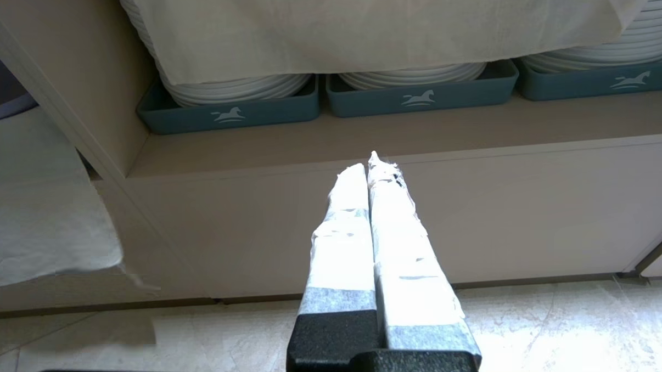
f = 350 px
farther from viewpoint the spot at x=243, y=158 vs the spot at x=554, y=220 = the spot at x=554, y=220
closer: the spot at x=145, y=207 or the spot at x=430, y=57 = the spot at x=430, y=57
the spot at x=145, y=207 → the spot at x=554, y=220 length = 60.7 cm
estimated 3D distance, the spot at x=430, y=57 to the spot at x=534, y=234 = 33.8 cm
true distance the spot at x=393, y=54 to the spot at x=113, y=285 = 65.0 cm
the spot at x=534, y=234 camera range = 55.6 cm
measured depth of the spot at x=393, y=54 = 42.3 cm
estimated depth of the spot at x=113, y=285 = 67.1 cm
